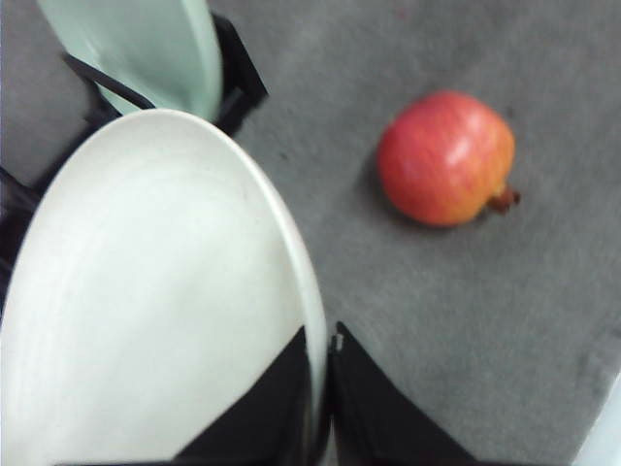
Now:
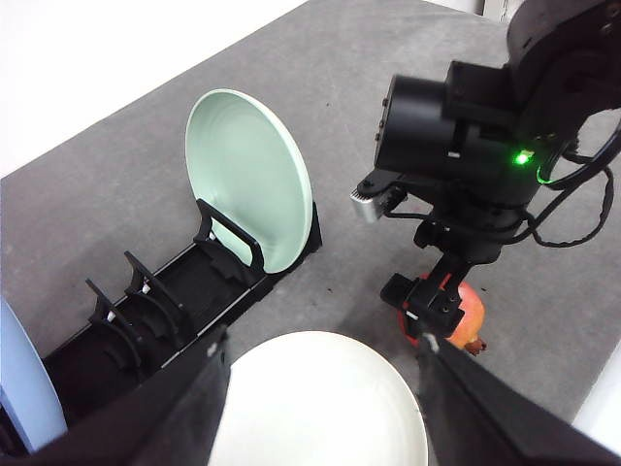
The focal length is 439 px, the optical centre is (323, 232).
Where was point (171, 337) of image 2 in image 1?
hidden
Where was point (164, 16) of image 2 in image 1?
out of view
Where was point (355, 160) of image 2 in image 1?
out of view
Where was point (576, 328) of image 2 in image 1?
out of view
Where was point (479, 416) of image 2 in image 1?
on the gripper
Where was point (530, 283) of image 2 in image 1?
[582, 92]
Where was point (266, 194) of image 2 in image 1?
[153, 23]
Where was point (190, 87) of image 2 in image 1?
out of view
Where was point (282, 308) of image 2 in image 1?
hidden
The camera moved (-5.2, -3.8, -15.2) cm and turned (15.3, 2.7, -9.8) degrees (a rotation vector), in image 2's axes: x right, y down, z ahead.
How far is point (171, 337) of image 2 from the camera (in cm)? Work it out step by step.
Match in image 1: hidden, so can't triangulate
Depth ≈ 46.3 cm
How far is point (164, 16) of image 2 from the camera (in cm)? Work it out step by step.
Match in image 1: out of view, so can't triangulate
Depth ≈ 75.0 cm
